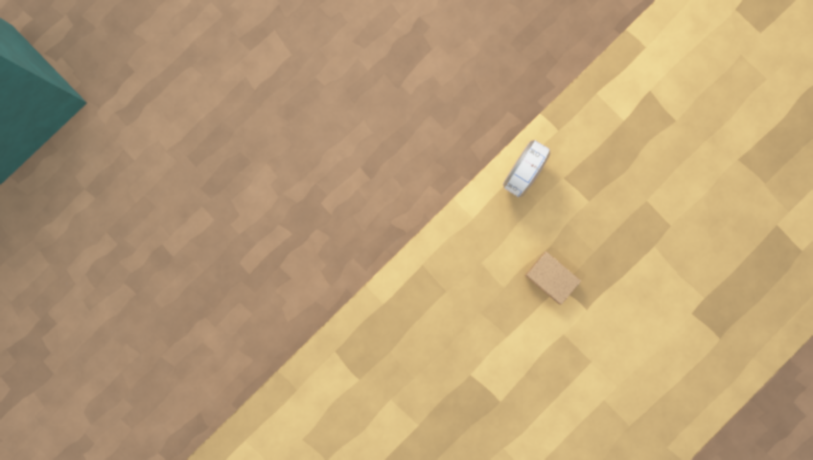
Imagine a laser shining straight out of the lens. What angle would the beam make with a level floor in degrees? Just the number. 86
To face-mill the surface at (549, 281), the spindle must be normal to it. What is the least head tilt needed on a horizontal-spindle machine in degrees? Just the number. 90
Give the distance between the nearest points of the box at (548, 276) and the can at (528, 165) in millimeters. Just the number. 92
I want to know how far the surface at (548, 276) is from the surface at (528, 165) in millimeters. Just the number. 177
